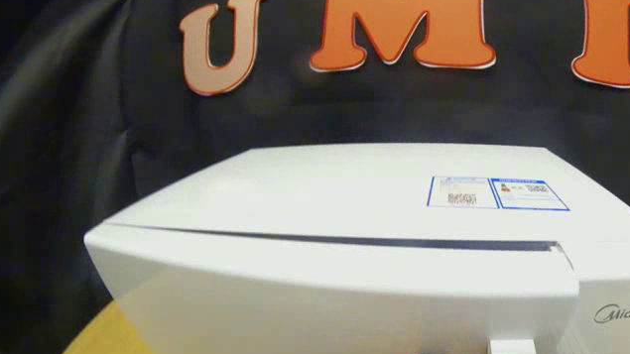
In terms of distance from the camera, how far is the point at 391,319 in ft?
0.376

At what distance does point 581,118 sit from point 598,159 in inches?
3.86

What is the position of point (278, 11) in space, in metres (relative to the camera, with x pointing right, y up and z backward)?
(-0.115, 0.406, -0.617)

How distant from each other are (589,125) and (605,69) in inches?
5.27

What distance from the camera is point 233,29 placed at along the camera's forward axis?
67.5 cm

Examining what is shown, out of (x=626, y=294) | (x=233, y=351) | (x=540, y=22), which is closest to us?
(x=626, y=294)

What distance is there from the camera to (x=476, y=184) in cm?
19.1

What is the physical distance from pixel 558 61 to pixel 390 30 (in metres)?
0.308

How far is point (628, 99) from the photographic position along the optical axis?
1.231ft

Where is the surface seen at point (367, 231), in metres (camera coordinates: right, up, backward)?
(0.023, -0.028, -0.143)

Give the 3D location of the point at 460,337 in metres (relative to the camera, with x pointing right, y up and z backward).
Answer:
(0.055, -0.075, -0.106)

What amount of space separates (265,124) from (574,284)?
0.678 m

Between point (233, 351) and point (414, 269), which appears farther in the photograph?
point (233, 351)

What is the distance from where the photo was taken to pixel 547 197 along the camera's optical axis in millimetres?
155

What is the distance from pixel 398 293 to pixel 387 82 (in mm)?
534

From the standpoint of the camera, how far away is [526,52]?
17.58 inches

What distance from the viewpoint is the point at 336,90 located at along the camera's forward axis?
0.616 metres

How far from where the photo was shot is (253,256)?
143 mm

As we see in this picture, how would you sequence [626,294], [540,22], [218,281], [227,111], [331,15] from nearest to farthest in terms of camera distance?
1. [626,294]
2. [218,281]
3. [540,22]
4. [331,15]
5. [227,111]

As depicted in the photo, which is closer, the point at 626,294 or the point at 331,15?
the point at 626,294

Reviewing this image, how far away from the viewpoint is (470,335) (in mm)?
104

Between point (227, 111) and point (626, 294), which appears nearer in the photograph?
point (626, 294)

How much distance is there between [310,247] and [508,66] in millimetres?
531
